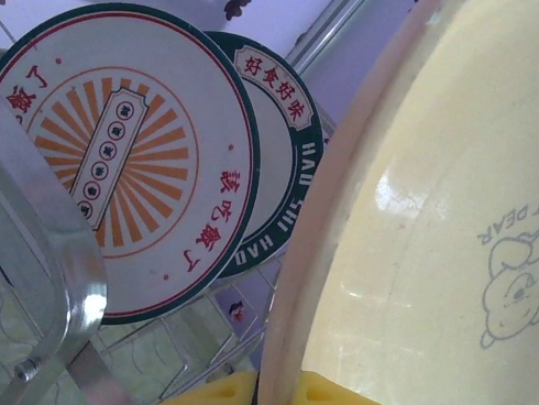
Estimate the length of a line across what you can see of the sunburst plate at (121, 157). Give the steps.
Actual size ≈ 17.2 cm
Edge pixels: (83, 8), (209, 283)
Size in pixels = √((209 - 83)² + (283 - 8)²) = 302 px
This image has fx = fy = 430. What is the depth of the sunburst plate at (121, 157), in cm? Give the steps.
Depth = focal length × actual size / size in pixels = 430 × 17.2 / 302 = 24.5 cm
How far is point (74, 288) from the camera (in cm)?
16.4
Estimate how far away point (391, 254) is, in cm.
10.2
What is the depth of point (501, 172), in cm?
11.3
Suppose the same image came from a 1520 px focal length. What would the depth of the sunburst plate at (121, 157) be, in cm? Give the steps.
Depth = focal length × actual size / size in pixels = 1520 × 17.2 / 302 = 86.6 cm
